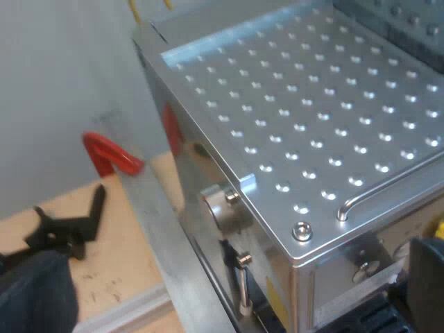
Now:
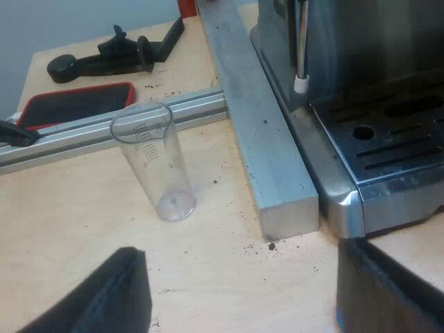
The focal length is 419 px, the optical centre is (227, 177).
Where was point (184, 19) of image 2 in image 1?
[102, 181]
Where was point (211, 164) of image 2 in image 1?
out of view
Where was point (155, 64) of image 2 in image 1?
[87, 245]
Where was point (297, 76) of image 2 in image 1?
[241, 304]
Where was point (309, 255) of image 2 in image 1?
out of view
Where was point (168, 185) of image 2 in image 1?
out of view
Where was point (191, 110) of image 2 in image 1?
[140, 315]
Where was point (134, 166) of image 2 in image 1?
out of view
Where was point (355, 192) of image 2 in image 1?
out of view
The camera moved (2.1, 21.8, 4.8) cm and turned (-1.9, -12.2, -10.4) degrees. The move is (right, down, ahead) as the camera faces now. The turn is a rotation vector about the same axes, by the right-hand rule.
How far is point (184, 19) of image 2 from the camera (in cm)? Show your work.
Match in image 1: (102, 181)
Lens distortion: small
Without the rotation = (102, 181) rotated by (1.9, 12.2, 10.4) degrees = (197, 153)
Parallax in y = 153 − 19 = 134 px
Pixels from centre = 153 − 177 = -24 px
Depth = (focal length × move down − pixels from centre × move ahead) ÷ parallax = (419 × 21.8 − (-24) × 4.8) ÷ 134 = (9134.2 − (-115.2)) ÷ 134 = 9249.4 ÷ 134 = 69.0 cm
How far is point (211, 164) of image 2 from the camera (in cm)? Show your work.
Match in image 1: out of view, so can't triangulate
Estimated depth ≈ 45.6 cm
